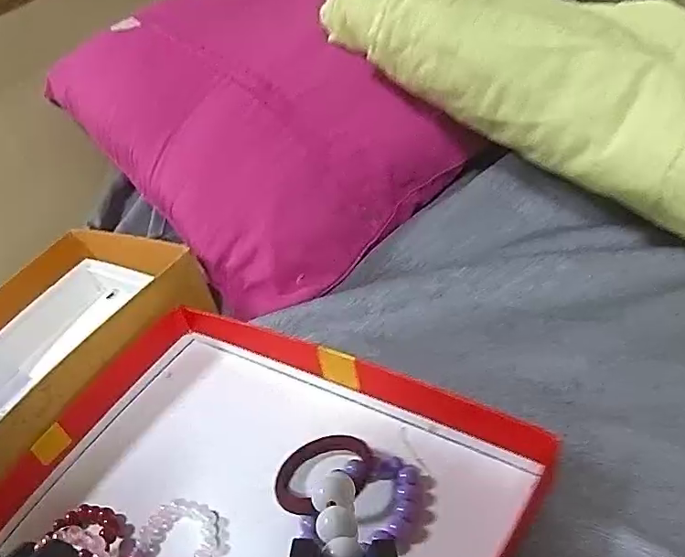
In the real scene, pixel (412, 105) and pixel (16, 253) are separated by 15.5 in, point to point.
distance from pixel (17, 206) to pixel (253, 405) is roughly 14.7 in
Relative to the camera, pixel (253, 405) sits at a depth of 12.4 in.
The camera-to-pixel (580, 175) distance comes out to 14.3 in.
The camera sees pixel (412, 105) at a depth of 17.4 in.
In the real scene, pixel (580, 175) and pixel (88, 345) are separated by 13.5 in, point to point.
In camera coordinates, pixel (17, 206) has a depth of 19.9 in.
